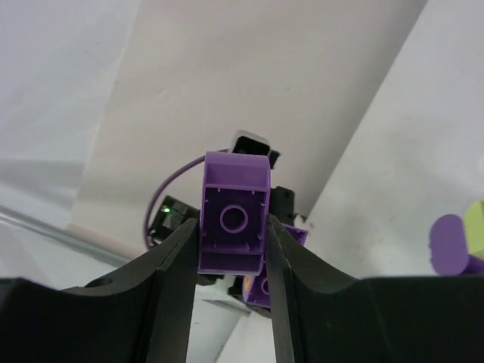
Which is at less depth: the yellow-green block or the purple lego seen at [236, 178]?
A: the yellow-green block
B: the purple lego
B
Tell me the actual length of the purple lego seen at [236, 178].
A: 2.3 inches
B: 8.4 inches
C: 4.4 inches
A
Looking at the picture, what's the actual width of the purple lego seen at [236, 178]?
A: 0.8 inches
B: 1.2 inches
B
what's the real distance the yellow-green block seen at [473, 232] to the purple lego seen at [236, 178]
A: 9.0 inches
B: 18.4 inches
A
